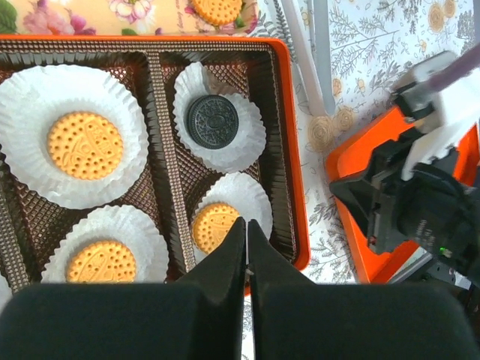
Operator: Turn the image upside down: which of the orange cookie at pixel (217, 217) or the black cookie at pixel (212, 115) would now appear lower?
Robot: the black cookie
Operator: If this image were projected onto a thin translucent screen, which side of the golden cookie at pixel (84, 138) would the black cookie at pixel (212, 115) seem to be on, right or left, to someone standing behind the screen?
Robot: left
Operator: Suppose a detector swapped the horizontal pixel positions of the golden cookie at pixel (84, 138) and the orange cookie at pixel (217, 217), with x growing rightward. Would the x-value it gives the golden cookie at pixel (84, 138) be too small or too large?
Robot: too large
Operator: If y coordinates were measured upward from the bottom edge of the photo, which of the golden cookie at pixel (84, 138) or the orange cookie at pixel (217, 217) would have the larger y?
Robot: the golden cookie
